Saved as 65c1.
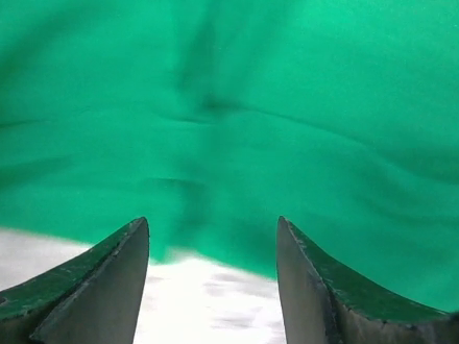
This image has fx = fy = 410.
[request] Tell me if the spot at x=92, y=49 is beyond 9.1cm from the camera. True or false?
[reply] True
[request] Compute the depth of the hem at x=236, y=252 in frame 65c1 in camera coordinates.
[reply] Approximately 22.1cm.
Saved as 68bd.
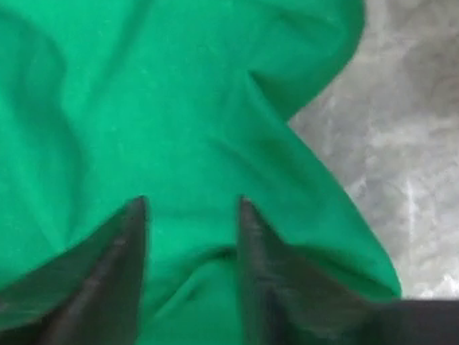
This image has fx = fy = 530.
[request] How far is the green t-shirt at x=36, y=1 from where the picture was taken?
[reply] Approximately 21.1cm.
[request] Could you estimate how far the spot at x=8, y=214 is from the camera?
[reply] Around 22.9cm.
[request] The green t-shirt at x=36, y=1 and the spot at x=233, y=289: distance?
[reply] Estimated: 15.1cm.
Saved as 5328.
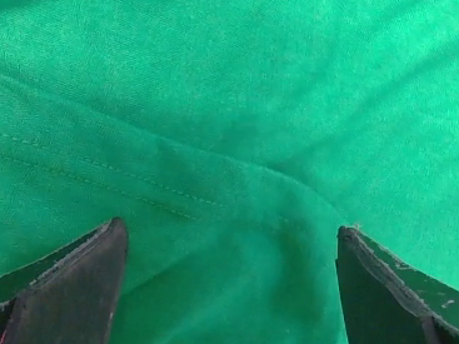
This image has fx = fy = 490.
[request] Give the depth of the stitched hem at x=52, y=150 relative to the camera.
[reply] It's 13.4cm away.
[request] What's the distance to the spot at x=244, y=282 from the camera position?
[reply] Roughly 17.3cm.
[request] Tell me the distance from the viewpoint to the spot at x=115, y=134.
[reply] I'd estimate 14.2cm.
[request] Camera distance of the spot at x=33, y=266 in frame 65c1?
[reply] That's 23.7cm.
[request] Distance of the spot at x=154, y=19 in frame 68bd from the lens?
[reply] About 21.7cm from the camera.
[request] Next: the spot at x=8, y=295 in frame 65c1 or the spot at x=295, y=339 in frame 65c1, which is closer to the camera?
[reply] I'd say the spot at x=8, y=295 in frame 65c1.
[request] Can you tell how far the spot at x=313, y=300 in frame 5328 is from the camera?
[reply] That's 18.6cm.
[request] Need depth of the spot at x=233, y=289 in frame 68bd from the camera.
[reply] 24.4cm.
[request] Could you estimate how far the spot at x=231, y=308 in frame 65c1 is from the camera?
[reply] About 22.8cm from the camera.
